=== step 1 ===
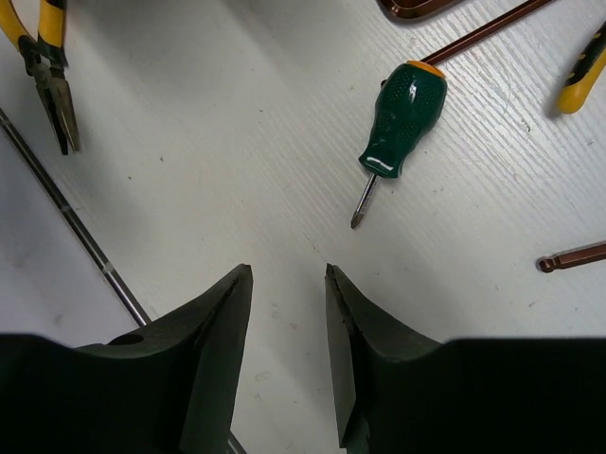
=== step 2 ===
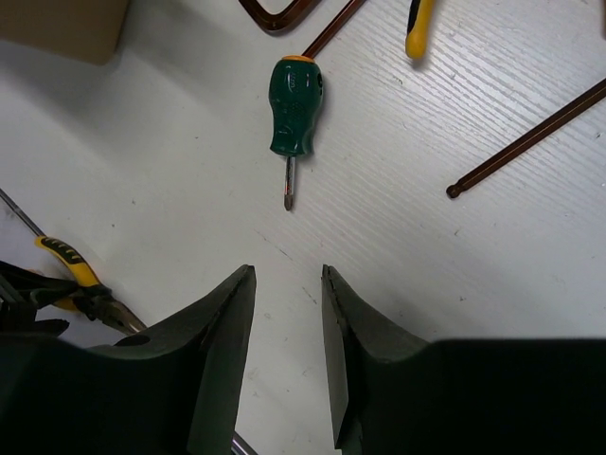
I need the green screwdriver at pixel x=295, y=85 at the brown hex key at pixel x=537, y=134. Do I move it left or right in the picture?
right
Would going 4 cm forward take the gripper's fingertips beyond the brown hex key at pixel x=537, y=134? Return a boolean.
false
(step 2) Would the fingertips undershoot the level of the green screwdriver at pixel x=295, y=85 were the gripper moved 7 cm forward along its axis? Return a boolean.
true
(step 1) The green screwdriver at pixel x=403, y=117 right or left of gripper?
right
